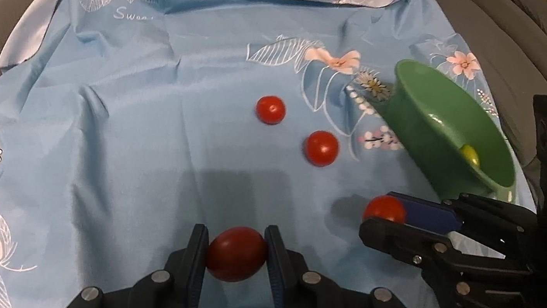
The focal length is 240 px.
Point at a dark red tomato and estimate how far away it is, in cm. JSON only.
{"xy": [235, 255], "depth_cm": 10.0}
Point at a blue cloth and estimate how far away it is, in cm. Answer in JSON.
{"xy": [86, 166], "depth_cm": 16.1}
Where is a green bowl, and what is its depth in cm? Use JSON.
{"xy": [429, 101], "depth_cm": 25.3}
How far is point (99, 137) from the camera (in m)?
0.20
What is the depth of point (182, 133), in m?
0.22
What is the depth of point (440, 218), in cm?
10.4
